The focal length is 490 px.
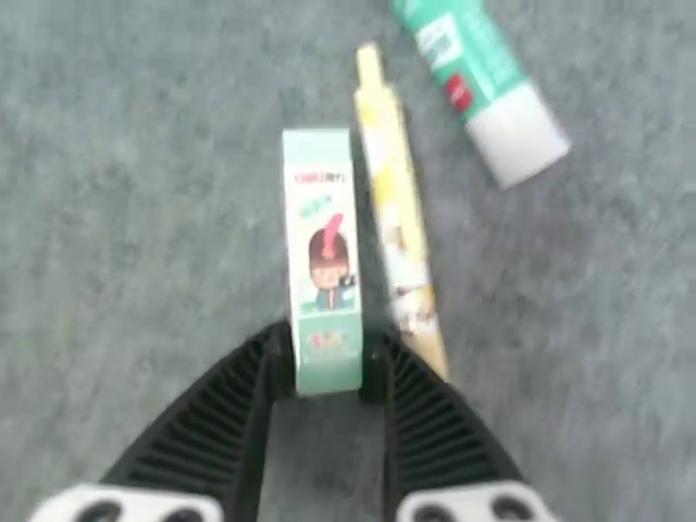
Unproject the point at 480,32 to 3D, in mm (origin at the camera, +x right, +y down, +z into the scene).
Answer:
(38, -62, 138)

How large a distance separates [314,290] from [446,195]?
0.177 ft

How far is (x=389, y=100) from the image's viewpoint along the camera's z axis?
14.3 cm

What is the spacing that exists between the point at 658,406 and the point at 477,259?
0.075 metres

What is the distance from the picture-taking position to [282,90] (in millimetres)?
147

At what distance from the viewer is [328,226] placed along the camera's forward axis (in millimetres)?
130

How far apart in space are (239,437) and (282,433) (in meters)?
0.054

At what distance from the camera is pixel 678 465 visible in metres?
0.156

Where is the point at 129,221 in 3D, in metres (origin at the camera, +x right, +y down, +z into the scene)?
(-0.060, -0.010, 0.140)

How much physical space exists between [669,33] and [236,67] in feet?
0.460

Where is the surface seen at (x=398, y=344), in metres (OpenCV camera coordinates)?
(0.014, 0.022, 0.123)

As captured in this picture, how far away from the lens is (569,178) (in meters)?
0.156

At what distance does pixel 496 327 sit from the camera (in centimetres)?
15.1

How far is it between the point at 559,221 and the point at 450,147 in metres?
0.041

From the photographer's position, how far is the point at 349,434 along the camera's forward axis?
14.8 centimetres

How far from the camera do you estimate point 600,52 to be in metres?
0.158

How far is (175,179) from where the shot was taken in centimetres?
14.2

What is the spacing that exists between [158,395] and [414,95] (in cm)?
11.6
